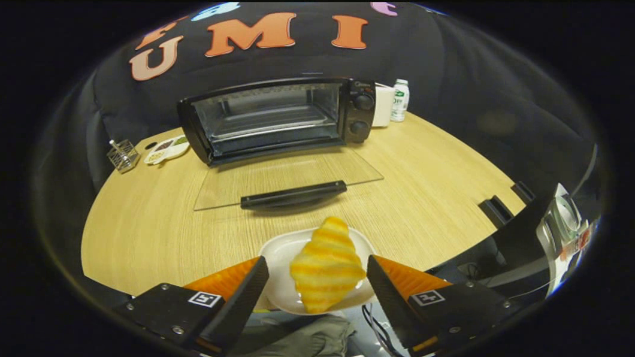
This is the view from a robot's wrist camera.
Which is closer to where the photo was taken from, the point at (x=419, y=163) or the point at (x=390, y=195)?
the point at (x=390, y=195)
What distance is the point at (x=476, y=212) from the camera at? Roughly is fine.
approximately 30 centimetres
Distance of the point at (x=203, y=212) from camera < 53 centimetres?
yep
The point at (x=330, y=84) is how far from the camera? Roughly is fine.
approximately 33 centimetres
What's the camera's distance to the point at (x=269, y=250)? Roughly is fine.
approximately 24 centimetres
